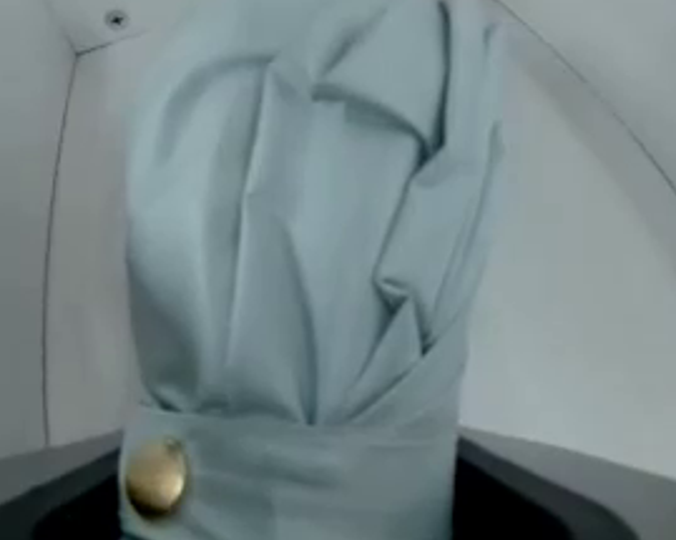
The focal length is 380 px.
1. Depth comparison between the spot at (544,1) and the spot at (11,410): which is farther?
The spot at (544,1).
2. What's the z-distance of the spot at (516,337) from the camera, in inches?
5.1 in.
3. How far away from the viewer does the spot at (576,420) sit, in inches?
4.7 in.
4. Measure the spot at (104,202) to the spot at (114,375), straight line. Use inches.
3.0 in.
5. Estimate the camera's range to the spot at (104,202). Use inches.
5.8 in.
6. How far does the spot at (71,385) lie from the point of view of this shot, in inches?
4.7 in.
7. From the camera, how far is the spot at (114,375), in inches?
4.8 in.
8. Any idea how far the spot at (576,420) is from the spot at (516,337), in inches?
1.4 in.
